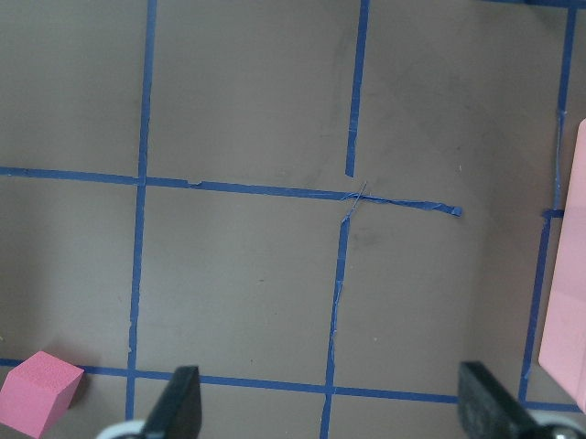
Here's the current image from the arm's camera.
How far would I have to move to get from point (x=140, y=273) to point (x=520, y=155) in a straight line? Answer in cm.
I'd say 46.6 centimetres.
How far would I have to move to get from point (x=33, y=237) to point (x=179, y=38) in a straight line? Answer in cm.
I'd say 29.1 centimetres.
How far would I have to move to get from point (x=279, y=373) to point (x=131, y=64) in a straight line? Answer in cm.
I'd say 40.4 centimetres.
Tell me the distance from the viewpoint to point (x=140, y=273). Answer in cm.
Approximately 50.8 centimetres.
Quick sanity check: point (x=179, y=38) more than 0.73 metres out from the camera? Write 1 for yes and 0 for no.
0
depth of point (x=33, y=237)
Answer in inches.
Approximately 20.0 inches.
